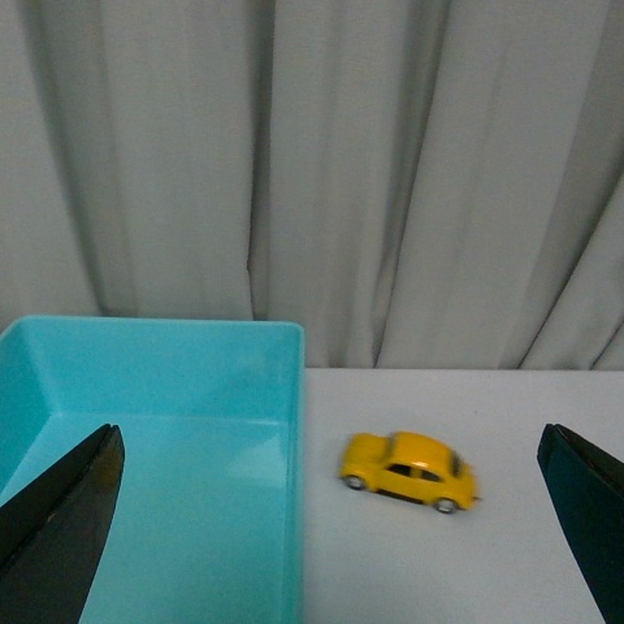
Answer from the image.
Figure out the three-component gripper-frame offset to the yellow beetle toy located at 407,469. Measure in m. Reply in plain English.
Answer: My fingers reach the yellow beetle toy located at 407,469 once I move 0.094 m right, 0.236 m down and 0.215 m forward.
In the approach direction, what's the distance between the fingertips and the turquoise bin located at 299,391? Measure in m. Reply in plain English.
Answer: Looking down the gripper's axis, the fingertips are behind the turquoise bin located at 299,391 by 0.212 m.
